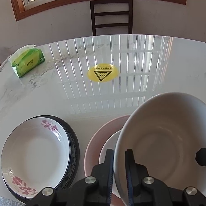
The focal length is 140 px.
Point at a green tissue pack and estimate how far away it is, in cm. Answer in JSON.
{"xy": [28, 62], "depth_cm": 42.9}
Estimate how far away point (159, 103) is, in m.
0.13
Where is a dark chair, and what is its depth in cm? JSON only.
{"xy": [112, 13], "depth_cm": 92.7}
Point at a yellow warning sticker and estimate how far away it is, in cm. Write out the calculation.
Pixel: (102, 73)
Opposite edges: (87, 72), (119, 72)
Size in the image = 119 − 87 = 32 px
Real size ≈ 10.2 cm
Depth = focal length × real size / size in the image = 140 × 10.2 / 32 = 44.6 cm
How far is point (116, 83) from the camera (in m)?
0.39
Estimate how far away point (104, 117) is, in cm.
32.1
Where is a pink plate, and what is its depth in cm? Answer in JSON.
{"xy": [98, 138], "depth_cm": 20.3}
